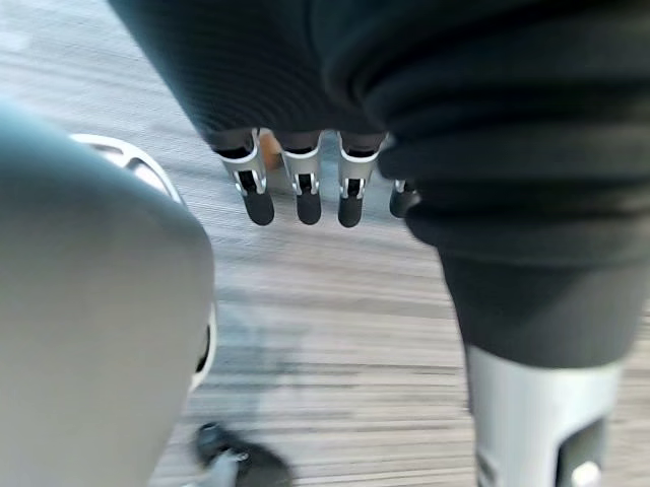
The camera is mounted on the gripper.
Tell me how far into the scene the spot at pixel (500, 93) sits, measured from the camera. No need to be exact.
Roughly 5 cm from the viewpoint.

what is distance of the spot at pixel (530, 456) to the camera
No need to be exact.
6 cm from the camera.

From where this photo was taken, how far away is the spot at pixel (319, 349)? No need to be exact.
Roughly 61 cm.

How far away from the viewer does the spot at pixel (134, 227) sit? No need to be exact.
14 cm.

Quick sanity check: the spot at pixel (424, 206) more than 3.6 cm out from the camera? True or false?
True.

nearer the camera? the spot at pixel (102, 332) or the spot at pixel (351, 368)
The spot at pixel (102, 332) is in front.

